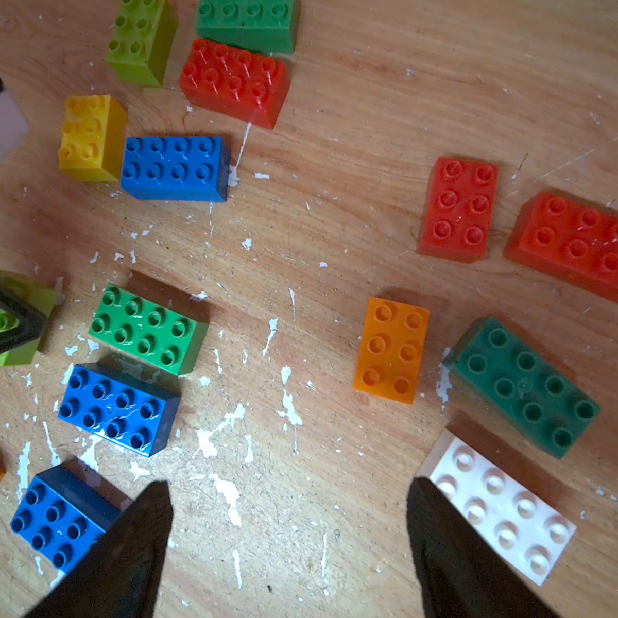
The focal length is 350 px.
(1) Which has fewer pixel columns between it and the image's right edge: the blue brick near (63, 521) or the white brick near (497, 505)?
Solution: the white brick
(2) Which word, right or left, makes 'the blue brick near (63, 521) is not to the ___ of the gripper' true from the camera's view?
Solution: right
(3) Sharing only one half of the picture, left or right, which half would mostly leave out the white brick near (497, 505)?
Solution: left
